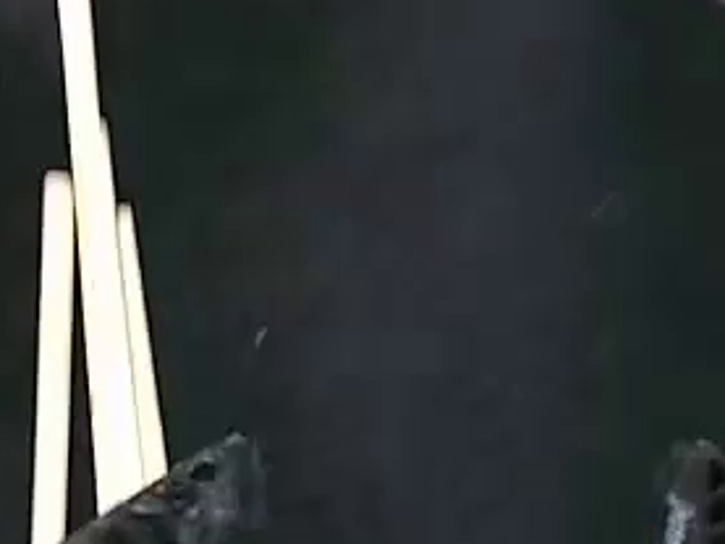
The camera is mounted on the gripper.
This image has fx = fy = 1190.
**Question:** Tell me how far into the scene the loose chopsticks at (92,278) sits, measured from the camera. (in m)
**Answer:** 0.207 meters

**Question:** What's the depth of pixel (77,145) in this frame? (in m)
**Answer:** 0.208 meters

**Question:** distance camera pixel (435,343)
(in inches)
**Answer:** 8.1 inches

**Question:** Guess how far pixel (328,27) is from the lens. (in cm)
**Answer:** 20.7 centimeters

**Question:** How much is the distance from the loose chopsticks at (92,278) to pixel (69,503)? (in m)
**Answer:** 0.040 meters

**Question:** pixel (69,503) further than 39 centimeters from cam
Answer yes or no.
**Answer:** no

